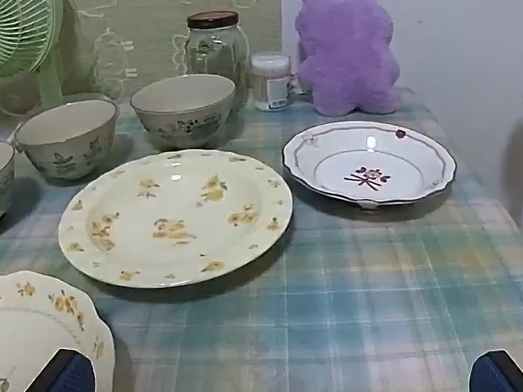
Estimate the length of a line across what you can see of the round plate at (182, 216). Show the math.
Real size ≈ 20.4 cm
Edge pixels: (58, 236), (292, 201)
Size in pixels = √((292 - 58)² + (236 - 201)²) = 237 px
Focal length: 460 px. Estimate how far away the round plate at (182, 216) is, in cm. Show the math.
Depth = focal length · real size / size in pixels = 460 · 20.4 / 237 = 39.6 cm
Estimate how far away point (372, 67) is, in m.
0.593
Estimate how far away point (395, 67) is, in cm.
61.2
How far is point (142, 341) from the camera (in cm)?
30.9
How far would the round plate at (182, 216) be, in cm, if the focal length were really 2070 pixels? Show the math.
Depth = focal length · real size / size in pixels = 2070 · 20.4 / 237 = 178.2 cm
